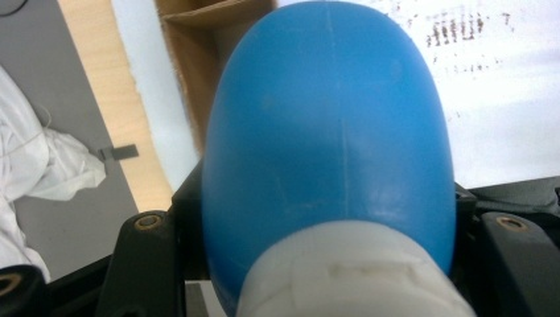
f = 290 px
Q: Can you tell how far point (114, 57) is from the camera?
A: 42.5 centimeters
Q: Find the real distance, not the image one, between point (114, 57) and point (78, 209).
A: 114.7 centimeters
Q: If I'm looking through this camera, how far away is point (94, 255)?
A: 136.4 centimeters
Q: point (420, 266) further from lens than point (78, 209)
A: no
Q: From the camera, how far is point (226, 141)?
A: 7.2 centimeters
